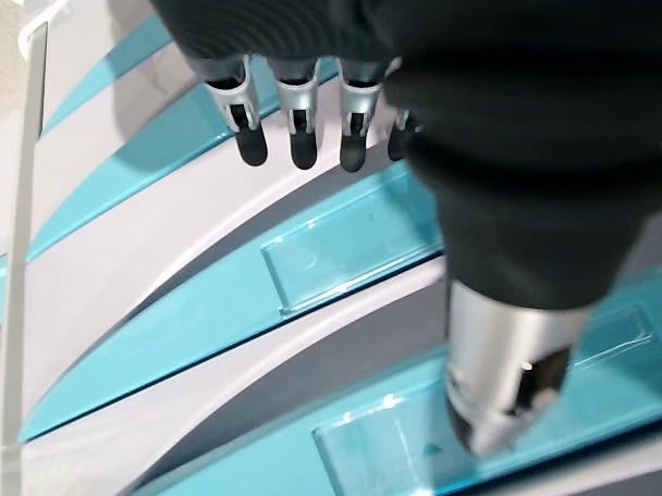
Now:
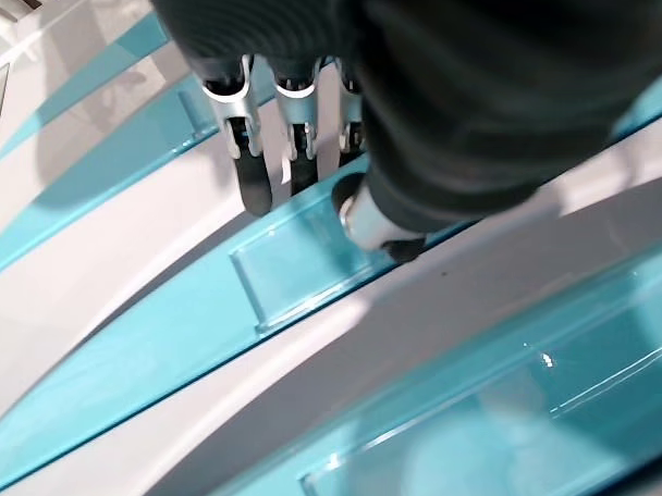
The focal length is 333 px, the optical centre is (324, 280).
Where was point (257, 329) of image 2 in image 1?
[281, 312]
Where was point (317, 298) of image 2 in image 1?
[332, 290]
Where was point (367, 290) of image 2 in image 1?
[375, 286]
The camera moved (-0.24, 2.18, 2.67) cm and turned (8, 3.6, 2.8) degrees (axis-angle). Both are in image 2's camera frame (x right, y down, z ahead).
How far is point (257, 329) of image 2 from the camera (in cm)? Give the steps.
Match in image 1: (281, 312)
Lens distortion: small
Corrected for the turn = (281, 312) rotated by (-8, -3.6, -2.8) degrees = (261, 363)
Disparity in y = 363 - 329 = 34 px
Pixels from centre = 363 - 280 = 83 px
Depth = (focal length * move down - pixels from centre * move ahead) / disparity = (333 * 2.18 - 83 * 2.67) / 34 = (725.94 - 221.61) / 34 = 504.33 / 34 = 14.8 cm
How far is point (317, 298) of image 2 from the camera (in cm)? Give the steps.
Match in image 1: (332, 290)
Lens distortion: small
Corrected for the turn = (332, 290) rotated by (-8, -3.6, -2.8) degrees = (313, 337)
Disparity in y = 337 - 298 = 39 px
Pixels from centre = 337 - 280 = 57 px
Depth = (focal length * move down - pixels from centre * move ahead) / disparity = (333 * 2.18 - 57 * 2.67) / 39 = (725.94 - 152.19) / 39 = 573.75 / 39 = 14.7 cm
